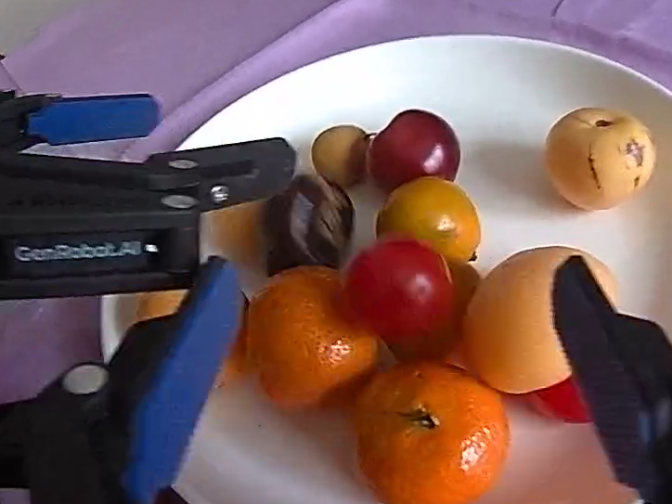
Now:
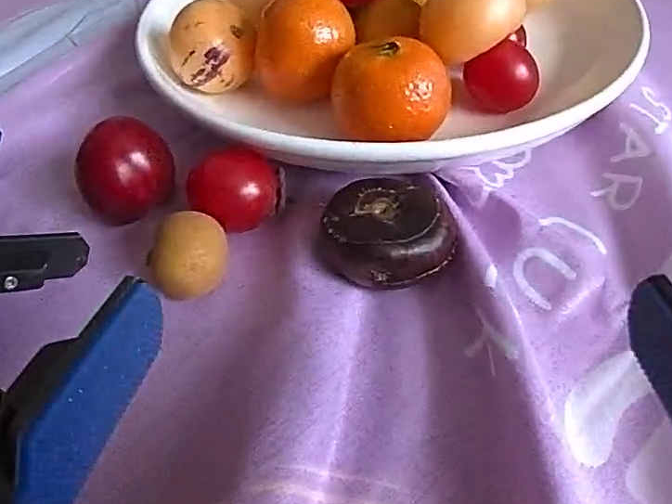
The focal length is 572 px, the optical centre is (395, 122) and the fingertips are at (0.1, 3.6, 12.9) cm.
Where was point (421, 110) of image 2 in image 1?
[467, 478]
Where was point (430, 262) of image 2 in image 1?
out of view
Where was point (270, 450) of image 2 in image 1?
out of view
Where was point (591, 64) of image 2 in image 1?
out of view
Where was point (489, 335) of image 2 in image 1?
out of view
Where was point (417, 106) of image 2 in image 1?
[461, 477]
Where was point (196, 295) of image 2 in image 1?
out of view
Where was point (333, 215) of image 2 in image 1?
out of view
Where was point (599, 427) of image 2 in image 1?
out of view
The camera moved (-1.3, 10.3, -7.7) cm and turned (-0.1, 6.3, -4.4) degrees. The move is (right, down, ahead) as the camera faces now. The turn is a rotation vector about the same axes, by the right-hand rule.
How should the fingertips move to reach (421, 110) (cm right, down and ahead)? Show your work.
Same point in image 1: (467, 478)
Lens distortion: too large to triangulate
Depth by eye: about 20.6 cm
Right of the camera = (x - centre x) * depth / focal length = (421 - 395) * 20.6 / 572 = 0.9 cm
Down from the camera = (y - centre y) * depth / focal length = (110 - 122) * 20.6 / 572 = -0.4 cm
From the fingertips = (right, down, depth) - fingertips = (0.9, -0.4, 20.6) - (0.1, 3.6, 12.9) = (0.8, -4.0, 7.7) cm
Between the fingers? no
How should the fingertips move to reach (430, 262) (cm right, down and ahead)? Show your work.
Same point in image 1: out of view, so can't triangulate
Depth by eye: about 17.2 cm
Right of the camera = (x - centre x) * depth / focal length = (430 - 395) * 17.2 / 572 = 1.1 cm
Down from the camera = (y - centre y) * depth / focal length = (262 - 122) * 17.2 / 572 = 4.2 cm
From the fingertips = (right, down, depth) - fingertips = (1.1, 4.2, 17.2) - (0.1, 3.6, 12.9) = (1.0, 0.6, 4.3) cm
Between the fingers? no
